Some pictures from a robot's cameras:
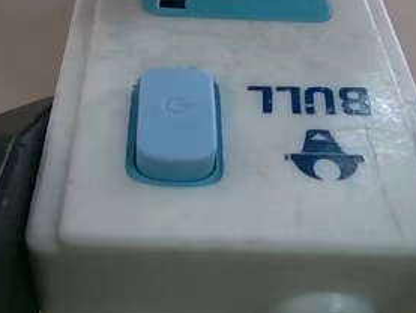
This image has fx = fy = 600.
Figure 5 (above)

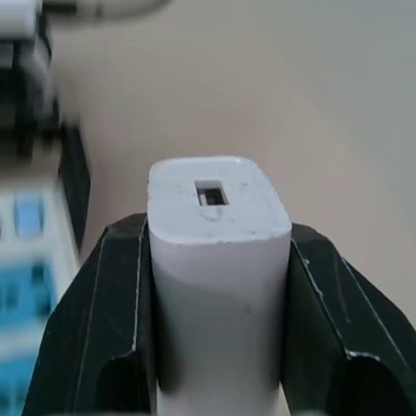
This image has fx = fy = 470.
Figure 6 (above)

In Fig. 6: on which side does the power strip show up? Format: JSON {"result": "left"}
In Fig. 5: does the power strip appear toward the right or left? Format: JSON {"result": "right"}
